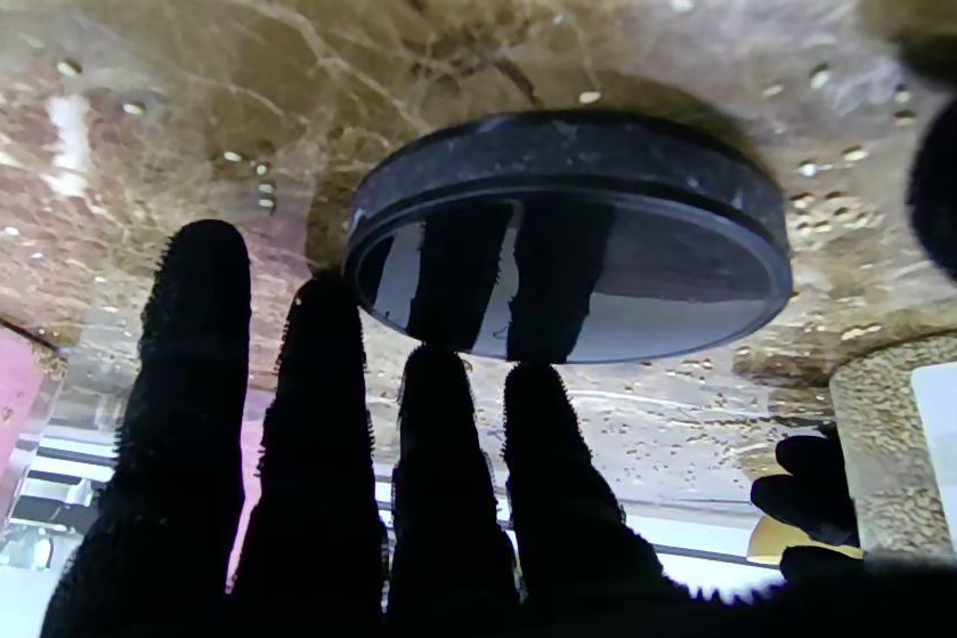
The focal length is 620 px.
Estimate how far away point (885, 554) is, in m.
0.16
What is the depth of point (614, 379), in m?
0.21
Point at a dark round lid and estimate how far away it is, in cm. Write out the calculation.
Pixel: (566, 239)
Endpoints: (348, 236), (785, 236)
Apparent size = 785 − 348 = 437 px
True size ≈ 7.3 cm
Distance from the camera = focal length × true size / apparent size = 620 × 7.3 / 437 = 10.4 cm
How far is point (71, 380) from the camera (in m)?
0.29
